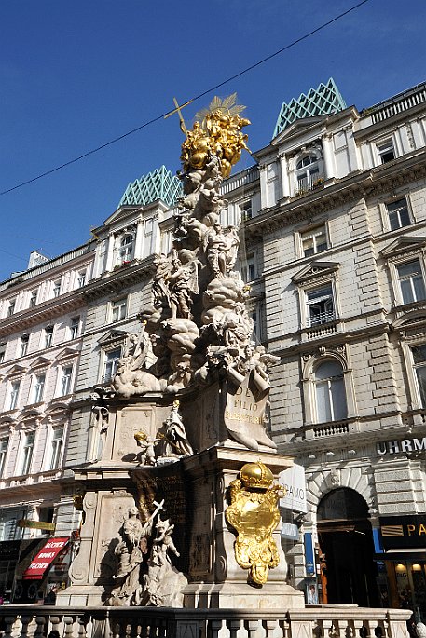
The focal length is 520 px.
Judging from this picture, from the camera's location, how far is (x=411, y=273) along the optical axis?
21.3 meters

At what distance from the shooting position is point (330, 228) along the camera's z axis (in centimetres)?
2452

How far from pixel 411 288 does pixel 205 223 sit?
11486mm

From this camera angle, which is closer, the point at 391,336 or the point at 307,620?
the point at 307,620

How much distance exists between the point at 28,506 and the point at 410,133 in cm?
2738

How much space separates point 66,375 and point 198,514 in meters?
25.4

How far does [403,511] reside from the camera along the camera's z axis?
17.6m

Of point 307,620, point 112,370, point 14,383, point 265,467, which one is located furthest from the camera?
point 14,383

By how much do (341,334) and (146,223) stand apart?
17.1m

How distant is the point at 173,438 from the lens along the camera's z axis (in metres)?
9.48

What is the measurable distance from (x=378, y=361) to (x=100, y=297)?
63.0 feet

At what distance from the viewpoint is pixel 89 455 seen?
26.8m

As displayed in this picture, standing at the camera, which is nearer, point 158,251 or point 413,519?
point 413,519

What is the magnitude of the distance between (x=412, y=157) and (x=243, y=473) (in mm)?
19092

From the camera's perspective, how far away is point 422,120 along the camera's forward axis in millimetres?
23703

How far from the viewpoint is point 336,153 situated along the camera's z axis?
25797 mm

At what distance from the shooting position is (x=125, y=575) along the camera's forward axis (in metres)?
8.34

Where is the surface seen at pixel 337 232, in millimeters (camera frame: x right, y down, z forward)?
(5807, -4030, 24172)

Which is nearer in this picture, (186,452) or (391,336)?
(186,452)

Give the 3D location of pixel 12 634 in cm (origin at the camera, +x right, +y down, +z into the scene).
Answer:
(-274, 432, 710)

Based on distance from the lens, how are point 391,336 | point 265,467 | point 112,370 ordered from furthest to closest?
point 112,370
point 391,336
point 265,467

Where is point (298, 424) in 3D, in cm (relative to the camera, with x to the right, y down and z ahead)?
(354, 435, 2148)

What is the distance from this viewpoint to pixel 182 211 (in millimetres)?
13664
